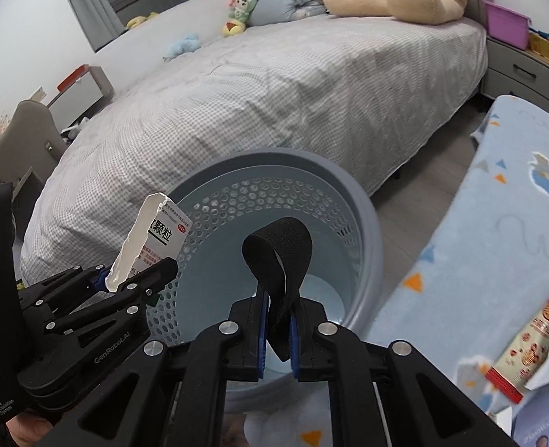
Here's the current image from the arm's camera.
### Which is closer to the camera if you compare pixel (100, 273) and pixel (201, 46)? Format: JSON
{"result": "pixel (100, 273)"}

### What's the depth of pixel (240, 135) in this frame? (Unit: mm) Format: JSON
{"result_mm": 348}

### What's farther from the viewpoint: pixel (190, 319) or pixel (288, 144)? Format: JSON
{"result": "pixel (288, 144)"}

### Which is closer to where the photo was taken from, pixel (366, 304) or pixel (475, 168)? Format: JSON
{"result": "pixel (366, 304)"}

